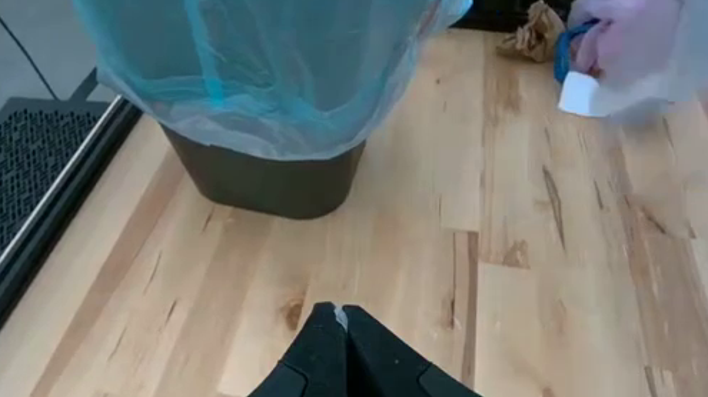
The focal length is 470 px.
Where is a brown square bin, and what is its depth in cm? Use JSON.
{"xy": [261, 180], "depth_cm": 37.8}
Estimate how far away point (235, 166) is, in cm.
37.3
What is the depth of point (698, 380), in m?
0.320
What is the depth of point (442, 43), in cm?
57.6
